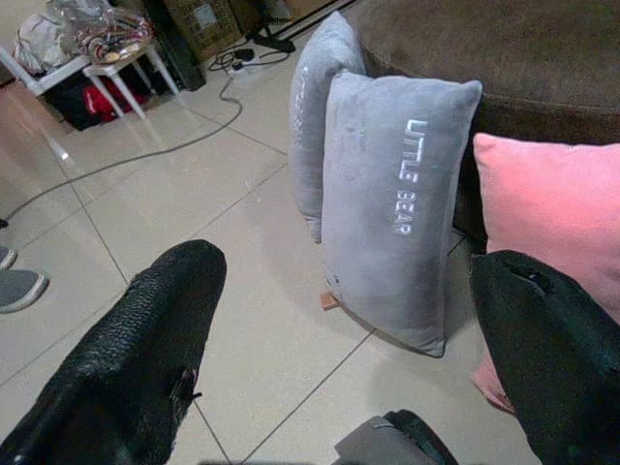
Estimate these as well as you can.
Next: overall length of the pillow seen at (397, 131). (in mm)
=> 384
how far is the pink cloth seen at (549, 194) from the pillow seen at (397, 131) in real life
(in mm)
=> 186
